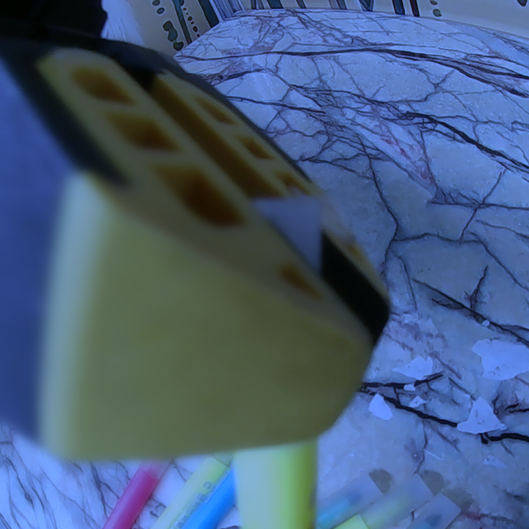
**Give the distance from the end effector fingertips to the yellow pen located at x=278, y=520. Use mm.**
20mm

